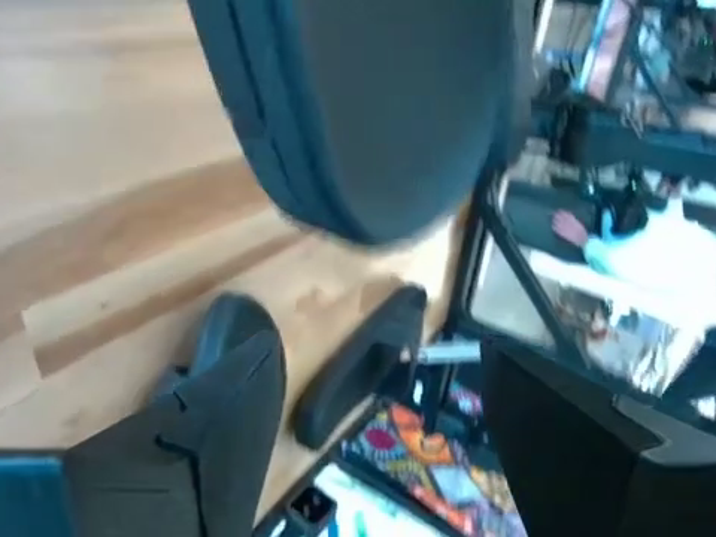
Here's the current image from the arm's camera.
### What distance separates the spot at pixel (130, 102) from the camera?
Roughly 23.6 cm from the viewpoint.

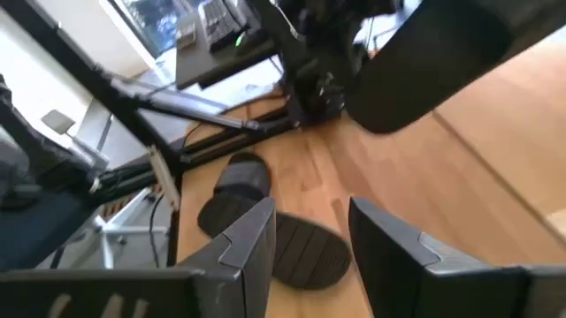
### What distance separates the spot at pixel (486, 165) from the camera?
Roughly 46.8 cm from the viewpoint.

